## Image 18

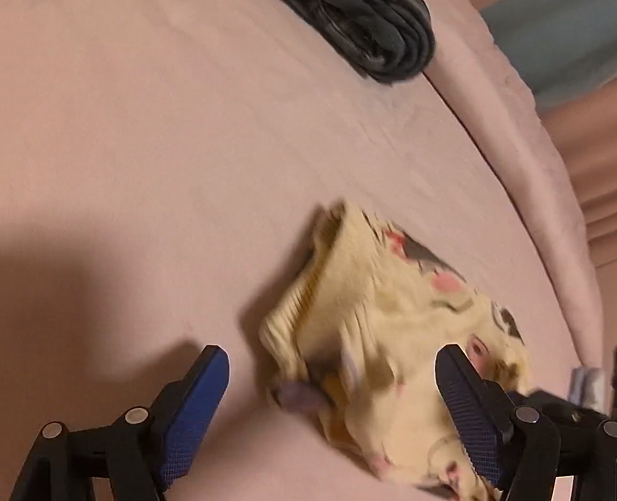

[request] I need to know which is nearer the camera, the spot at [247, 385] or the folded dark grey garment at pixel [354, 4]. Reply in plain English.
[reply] Looks like the spot at [247, 385].
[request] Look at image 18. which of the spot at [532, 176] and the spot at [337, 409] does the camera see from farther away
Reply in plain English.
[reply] The spot at [532, 176] is deeper.
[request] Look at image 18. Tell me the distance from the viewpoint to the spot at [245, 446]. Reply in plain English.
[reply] It's 12.3 cm away.
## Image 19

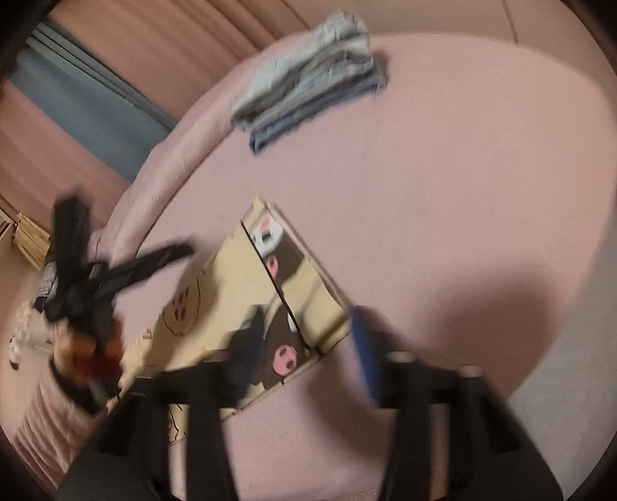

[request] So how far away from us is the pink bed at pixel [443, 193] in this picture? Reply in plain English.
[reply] About 14.4 cm from the camera.
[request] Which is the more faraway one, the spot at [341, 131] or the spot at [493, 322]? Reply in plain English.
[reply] The spot at [341, 131] is further.
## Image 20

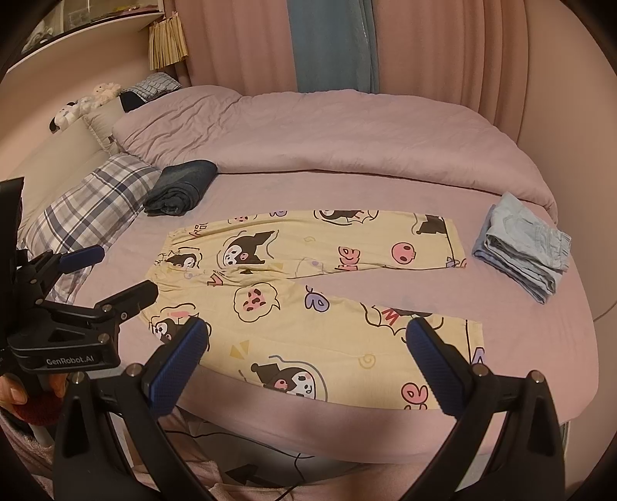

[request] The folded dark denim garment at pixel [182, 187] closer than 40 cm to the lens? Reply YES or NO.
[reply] NO.
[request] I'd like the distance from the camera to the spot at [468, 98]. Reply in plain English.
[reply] Approximately 92.7 cm.
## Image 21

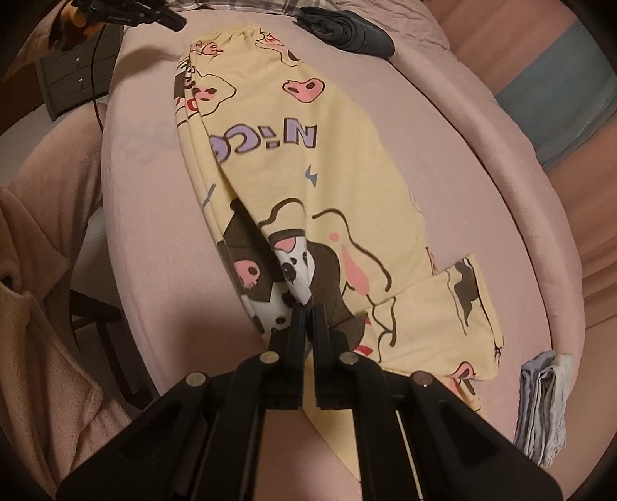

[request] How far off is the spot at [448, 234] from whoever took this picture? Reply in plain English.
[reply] 25.7 cm from the camera.
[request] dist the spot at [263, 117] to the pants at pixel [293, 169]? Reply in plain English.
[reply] 7.3 cm or so.
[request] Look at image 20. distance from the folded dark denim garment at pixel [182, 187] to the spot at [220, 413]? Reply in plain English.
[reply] roughly 60.2 cm
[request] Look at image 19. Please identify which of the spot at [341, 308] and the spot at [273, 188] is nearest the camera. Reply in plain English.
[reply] It looks like the spot at [341, 308] is nearer.
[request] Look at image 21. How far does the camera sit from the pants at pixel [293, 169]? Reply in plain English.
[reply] About 16.5 cm.
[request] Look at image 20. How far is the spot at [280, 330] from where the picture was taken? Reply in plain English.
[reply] 36.7 cm, roughly.
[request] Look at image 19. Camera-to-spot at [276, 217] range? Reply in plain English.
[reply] It's 21.5 cm away.
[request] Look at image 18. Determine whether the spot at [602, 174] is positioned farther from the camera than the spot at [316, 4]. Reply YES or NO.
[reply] YES.
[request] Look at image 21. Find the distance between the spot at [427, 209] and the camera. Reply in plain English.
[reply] Approximately 25.4 cm.
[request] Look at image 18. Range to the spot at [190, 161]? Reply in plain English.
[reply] 14.6 cm from the camera.
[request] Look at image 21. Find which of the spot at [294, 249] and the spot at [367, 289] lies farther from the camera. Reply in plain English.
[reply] That would be the spot at [367, 289].
